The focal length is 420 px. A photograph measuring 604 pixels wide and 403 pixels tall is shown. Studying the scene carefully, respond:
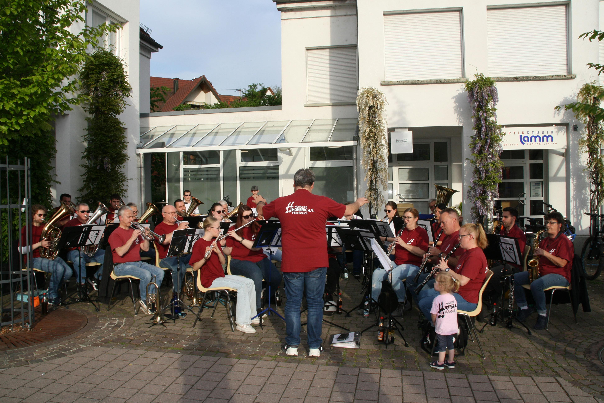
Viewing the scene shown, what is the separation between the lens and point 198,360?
4480 millimetres

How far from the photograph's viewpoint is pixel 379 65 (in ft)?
36.3

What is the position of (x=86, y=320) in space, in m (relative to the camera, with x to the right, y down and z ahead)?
(-2.99, 1.65, 5.89)

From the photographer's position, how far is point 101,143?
11375 mm

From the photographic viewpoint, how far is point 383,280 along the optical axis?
593cm

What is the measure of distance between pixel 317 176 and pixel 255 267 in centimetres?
691

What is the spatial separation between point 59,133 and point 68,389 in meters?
9.24

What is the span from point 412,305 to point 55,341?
4.99 meters

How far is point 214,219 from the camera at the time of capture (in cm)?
583

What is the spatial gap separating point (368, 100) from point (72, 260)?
743 centimetres

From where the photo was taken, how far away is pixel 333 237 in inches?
265

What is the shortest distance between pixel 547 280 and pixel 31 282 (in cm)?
678

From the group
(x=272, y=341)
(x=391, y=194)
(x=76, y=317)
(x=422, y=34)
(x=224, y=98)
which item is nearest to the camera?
(x=272, y=341)

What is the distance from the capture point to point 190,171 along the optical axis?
13664 millimetres

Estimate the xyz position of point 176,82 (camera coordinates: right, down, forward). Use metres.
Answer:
(-11.75, -11.11, 39.75)

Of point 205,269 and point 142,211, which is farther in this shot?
point 142,211

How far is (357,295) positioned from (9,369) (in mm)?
4922

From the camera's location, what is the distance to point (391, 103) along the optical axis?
11.1 metres

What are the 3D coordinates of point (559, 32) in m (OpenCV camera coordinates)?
(6.52, -4.28, 10.74)

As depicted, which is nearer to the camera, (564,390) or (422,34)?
(564,390)

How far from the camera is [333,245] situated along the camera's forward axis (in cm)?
688

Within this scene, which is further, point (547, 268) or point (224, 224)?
point (224, 224)

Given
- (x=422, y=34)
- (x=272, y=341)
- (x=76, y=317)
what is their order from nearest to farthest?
(x=272, y=341) → (x=76, y=317) → (x=422, y=34)
